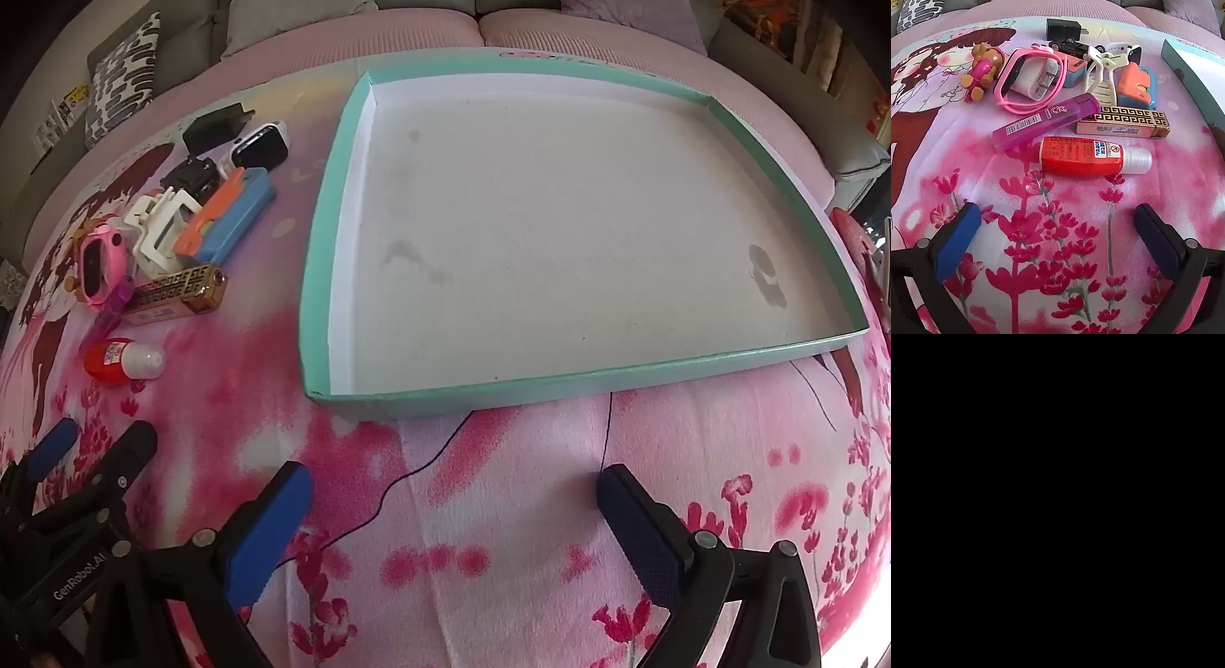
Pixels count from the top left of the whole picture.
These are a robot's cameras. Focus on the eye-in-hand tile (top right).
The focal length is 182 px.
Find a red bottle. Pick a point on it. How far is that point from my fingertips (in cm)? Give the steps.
Where the fingertips would meet: at (1055, 200), depth ≈ 13.1 cm
Red bottle: at (1086, 157), depth ≈ 10.8 cm
Ahead = object depth - fingertip depth = 10.8 - 13.1 = -2.3 cm
Right of the fingertips ≈ 1.8 cm
Down from the fingertips ≈ -3.3 cm
Distance = √(ahead² + right² + down²) = √((-2.3)² + 1.8² + (-3.3)²) = 4.4 cm
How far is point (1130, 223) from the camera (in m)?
0.098
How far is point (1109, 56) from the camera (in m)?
0.139
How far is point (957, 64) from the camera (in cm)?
21.2
